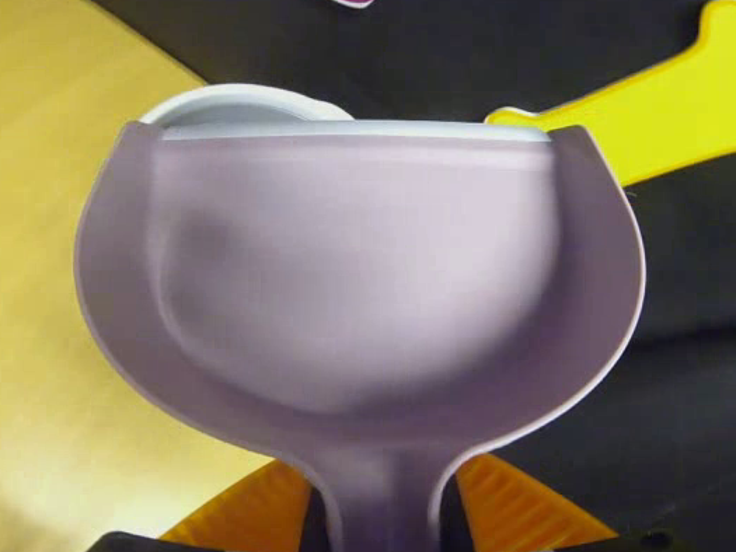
sensor-to-point (11, 342) distance: 14.2 inches.
sensor-to-point (512, 81) distance: 13.8 inches.
sensor-to-point (313, 287) distance: 6.7 inches.
sensor-to-point (52, 143) distance: 17.6 inches.
sensor-to-point (467, 28) distance: 12.7 inches.
